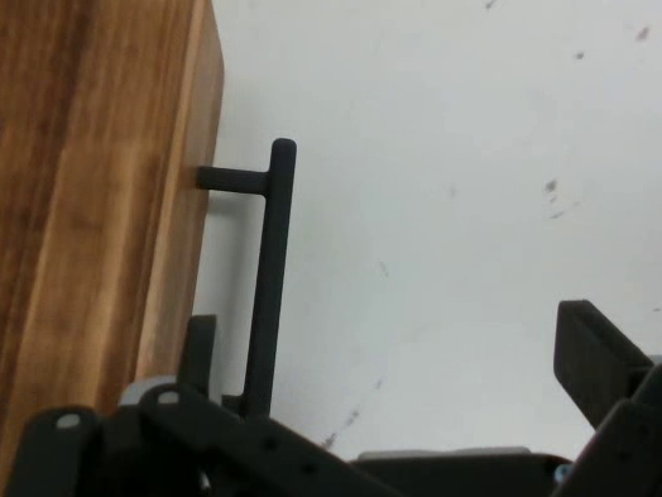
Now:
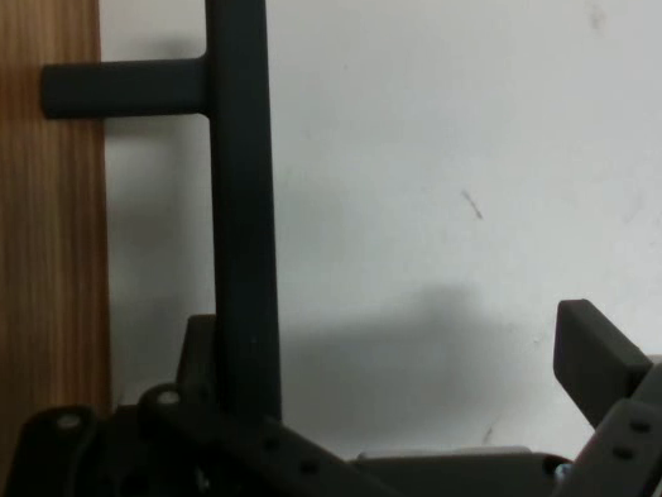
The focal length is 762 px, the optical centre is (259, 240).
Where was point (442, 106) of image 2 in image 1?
[372, 220]
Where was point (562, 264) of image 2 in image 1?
[420, 302]
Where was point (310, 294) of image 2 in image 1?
[295, 299]
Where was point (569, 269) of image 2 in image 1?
[423, 305]
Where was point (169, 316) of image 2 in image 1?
[223, 301]
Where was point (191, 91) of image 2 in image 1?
[259, 185]
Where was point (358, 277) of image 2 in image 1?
[320, 295]
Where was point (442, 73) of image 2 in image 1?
[374, 205]
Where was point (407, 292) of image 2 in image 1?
[343, 305]
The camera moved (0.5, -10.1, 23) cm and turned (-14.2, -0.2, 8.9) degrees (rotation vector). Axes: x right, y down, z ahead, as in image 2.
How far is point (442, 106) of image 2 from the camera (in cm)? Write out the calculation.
In image 1: (372, 220)
Lens distortion: small
Without the rotation = (372, 220) rotated by (14.2, 0.2, -8.9) degrees = (360, 8)
Shift in y = 8 - 106 = -98 px
Pixels from centre = 8 - 240 = -232 px
Depth = (focal length * move down - pixels from centre * move ahead) / shift = (762 * (-10.1) - (-232) * 23) / (-98) = (-7696.2 - (-5336)) / (-98) = -2360.2 / (-98) = 24.1 cm
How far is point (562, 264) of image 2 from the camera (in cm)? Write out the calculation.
In image 1: (420, 302)
Lens distortion: small
Without the rotation = (420, 302) rotated by (14.2, 0.2, -8.9) degrees = (418, 86)
Shift in y = 86 - 264 = -178 px
Pixels from centre = 86 - 240 = -154 px
Depth = (focal length * move down - pixels from centre * move ahead) / shift = (762 * (-10.1) - (-154) * 23) / (-178) = (-7696.2 - (-3542)) / (-178) = -4154.2 / (-178) = 23.3 cm
